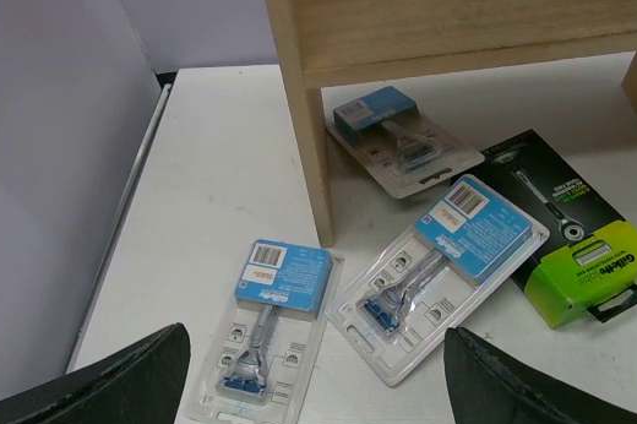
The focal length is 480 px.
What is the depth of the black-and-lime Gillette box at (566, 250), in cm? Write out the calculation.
True size ≈ 18.7 cm
Edges: (480, 164), (625, 309)
Size in pixels = √((625 - 480)² + (309 - 164)²) = 205 px
Depth = focal length · true size / size in pixels = 480 · 18.7 / 205 = 43.8 cm
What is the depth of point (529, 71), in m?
0.618
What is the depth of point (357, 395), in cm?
43.0
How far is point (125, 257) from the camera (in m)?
0.536
